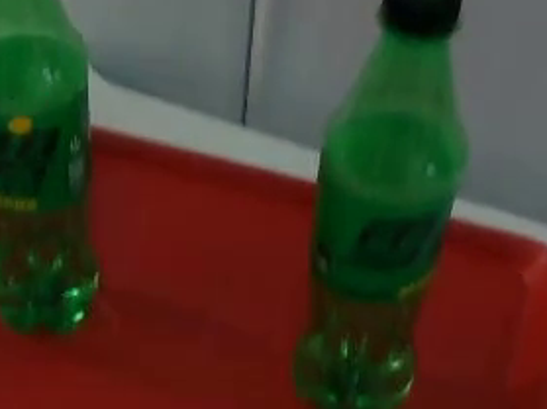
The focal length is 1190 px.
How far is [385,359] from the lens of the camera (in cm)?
58.9

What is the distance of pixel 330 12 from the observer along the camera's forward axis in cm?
74.7

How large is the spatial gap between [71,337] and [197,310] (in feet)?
0.237

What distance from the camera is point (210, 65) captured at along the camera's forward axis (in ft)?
2.657

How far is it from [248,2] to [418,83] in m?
0.294

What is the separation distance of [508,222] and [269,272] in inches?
6.12

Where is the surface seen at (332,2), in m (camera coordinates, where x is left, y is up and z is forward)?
(-0.035, 0.122, 0.742)

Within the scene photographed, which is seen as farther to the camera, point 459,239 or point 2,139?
point 459,239

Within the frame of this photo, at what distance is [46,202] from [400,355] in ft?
0.621

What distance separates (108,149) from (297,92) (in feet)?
0.432

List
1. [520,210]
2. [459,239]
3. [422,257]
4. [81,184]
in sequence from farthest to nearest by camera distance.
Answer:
[520,210], [459,239], [81,184], [422,257]

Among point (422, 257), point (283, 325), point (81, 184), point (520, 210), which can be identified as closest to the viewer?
point (422, 257)

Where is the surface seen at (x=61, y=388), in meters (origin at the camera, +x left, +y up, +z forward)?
(0.110, -0.096, 0.612)

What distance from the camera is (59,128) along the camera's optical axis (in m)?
0.549

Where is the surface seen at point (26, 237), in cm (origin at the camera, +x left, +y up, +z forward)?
(12.4, -1.6, 59.1)

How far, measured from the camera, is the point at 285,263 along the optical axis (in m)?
0.695

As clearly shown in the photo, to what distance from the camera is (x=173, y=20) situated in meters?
0.800

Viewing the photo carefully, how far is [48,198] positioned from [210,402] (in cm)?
13.8

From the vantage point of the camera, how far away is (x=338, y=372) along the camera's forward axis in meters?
0.595

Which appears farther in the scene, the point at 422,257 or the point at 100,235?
the point at 100,235

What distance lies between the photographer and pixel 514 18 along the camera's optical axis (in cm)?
70.1

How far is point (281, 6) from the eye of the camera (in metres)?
0.759

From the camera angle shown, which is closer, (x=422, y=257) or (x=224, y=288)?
(x=422, y=257)
